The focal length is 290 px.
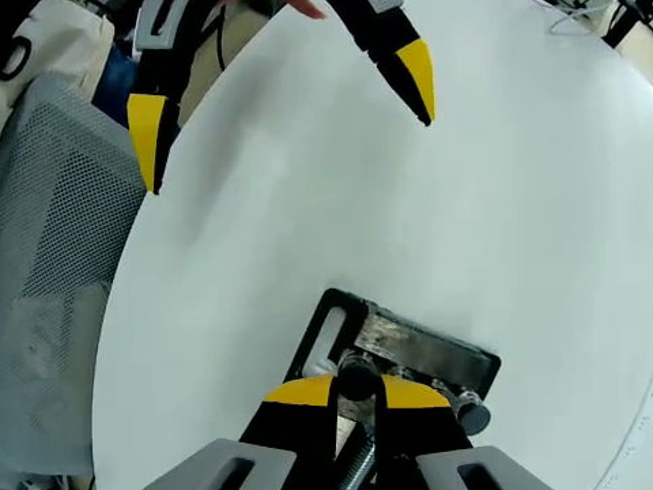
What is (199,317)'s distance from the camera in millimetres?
200

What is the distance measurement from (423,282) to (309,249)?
82 millimetres

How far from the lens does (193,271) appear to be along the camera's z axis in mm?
206

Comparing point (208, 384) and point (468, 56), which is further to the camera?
point (468, 56)

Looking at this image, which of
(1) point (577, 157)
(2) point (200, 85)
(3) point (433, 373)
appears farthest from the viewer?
(2) point (200, 85)

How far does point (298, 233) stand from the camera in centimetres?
20.1

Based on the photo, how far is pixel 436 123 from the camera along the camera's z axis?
20.4 cm

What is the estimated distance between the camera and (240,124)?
221 mm

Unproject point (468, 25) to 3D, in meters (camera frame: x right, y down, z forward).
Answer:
(0.152, -0.246, 0.221)

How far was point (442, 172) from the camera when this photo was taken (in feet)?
0.647

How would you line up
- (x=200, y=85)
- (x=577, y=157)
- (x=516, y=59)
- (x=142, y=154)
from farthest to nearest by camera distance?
1. (x=200, y=85)
2. (x=516, y=59)
3. (x=577, y=157)
4. (x=142, y=154)

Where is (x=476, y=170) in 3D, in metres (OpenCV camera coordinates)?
(0.115, -0.057, 0.195)

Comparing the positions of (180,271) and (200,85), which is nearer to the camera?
(180,271)

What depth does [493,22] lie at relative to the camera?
22.0cm

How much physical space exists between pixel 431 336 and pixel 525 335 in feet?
0.324

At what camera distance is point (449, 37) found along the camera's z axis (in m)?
0.219

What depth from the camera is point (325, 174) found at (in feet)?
0.675

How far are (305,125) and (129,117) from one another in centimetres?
13.9

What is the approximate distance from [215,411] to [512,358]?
0.232m

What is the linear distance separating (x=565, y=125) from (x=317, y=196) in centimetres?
25.3

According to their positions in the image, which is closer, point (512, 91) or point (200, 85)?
point (512, 91)

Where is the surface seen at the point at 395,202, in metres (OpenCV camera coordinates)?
(0.048, -0.030, 0.198)

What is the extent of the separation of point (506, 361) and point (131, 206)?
0.355 meters
